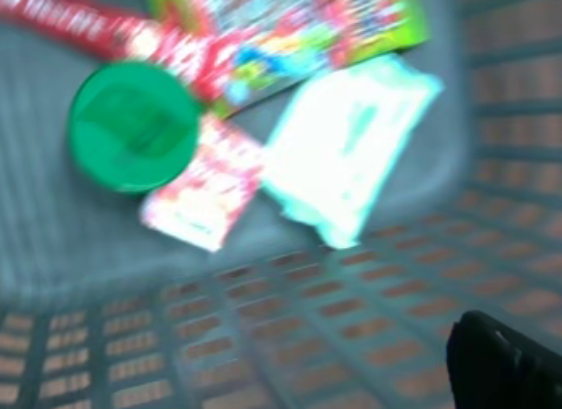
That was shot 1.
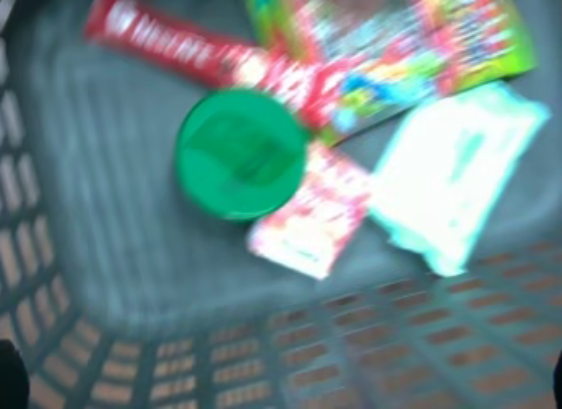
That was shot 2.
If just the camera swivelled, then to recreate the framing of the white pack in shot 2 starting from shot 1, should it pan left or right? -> left
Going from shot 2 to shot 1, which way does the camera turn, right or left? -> right
